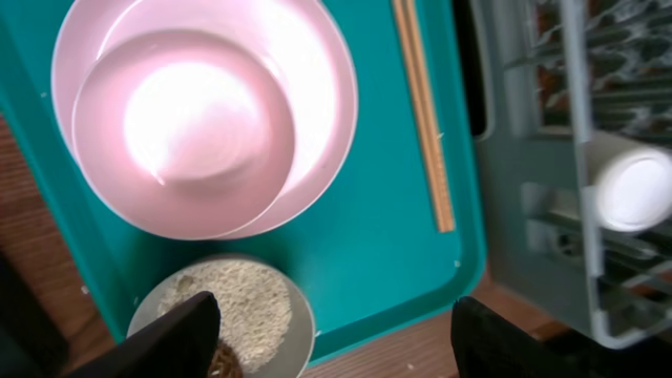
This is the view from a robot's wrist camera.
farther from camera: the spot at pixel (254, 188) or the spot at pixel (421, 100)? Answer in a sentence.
Measured from the camera, the farther of the spot at pixel (254, 188) and the spot at pixel (421, 100) is the spot at pixel (421, 100).
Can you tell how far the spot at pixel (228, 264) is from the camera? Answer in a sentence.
From the lens, the spot at pixel (228, 264) is about 24.9 centimetres away.
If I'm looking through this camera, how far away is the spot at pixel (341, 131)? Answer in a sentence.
In this image, the depth of the spot at pixel (341, 131) is roughly 24.6 centimetres.
